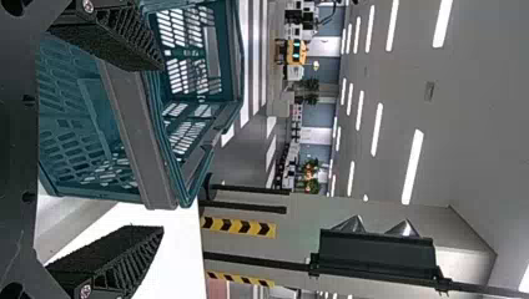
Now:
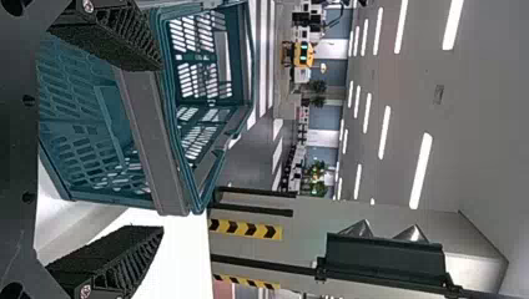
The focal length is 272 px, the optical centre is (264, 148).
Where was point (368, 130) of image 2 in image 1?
[361, 127]
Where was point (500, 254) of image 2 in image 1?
[489, 248]
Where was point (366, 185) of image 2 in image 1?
[358, 181]
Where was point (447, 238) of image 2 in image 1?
[437, 233]
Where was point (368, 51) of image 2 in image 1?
[360, 49]
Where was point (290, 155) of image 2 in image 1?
[283, 152]
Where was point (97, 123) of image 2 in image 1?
[83, 118]
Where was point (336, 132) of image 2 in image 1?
[329, 130]
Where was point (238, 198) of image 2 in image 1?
[232, 196]
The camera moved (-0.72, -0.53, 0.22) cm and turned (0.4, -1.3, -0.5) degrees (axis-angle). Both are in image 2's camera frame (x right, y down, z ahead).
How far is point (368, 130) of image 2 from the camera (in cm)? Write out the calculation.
Same point in image 1: (361, 127)
Lens distortion: small
Without the rotation = (361, 127) rotated by (-0.4, 1.3, 0.5) degrees = (368, 130)
Shift in x = 368 - 368 = 0 px, too small to triangulate
Estimated depth ≈ 791.4 cm
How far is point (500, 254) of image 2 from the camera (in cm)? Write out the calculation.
Same point in image 1: (489, 248)
Lens distortion: small
Without the rotation = (489, 248) rotated by (-0.4, 1.3, 0.5) degrees = (499, 254)
Shift in x = 499 - 500 = -1 px, too small to triangulate
Estimated depth ≈ 228.6 cm
